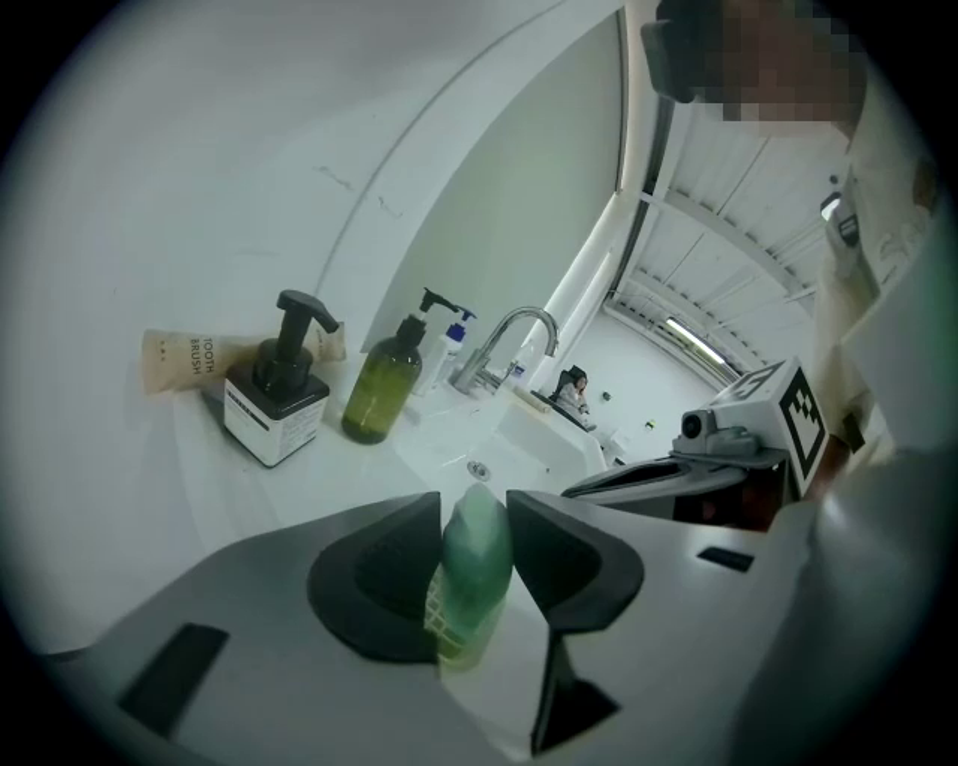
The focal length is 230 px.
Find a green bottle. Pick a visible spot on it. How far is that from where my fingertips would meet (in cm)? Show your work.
Where the fingertips would meet: pixel (492, 486), depth ~ 11.0 cm
Green bottle: pixel (394, 362), depth ~ 21.3 cm
Forward = object depth - fingertip depth = 21.3 - 11.0 = 10.3 cm
Right of the fingertips ~ -8.9 cm
Down from the fingertips ~ -7.3 cm
Straight-line distance = sqrt(forward**2 + right**2 + down**2) = sqrt(10.3**2 + (-8.9)**2 + (-7.3)**2) = 15.4 cm
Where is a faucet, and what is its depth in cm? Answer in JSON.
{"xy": [473, 373], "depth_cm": 52.2}
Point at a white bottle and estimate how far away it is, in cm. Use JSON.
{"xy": [440, 359], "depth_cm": 36.4}
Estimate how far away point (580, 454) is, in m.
0.693
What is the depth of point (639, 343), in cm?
363.9
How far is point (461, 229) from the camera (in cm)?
39.1
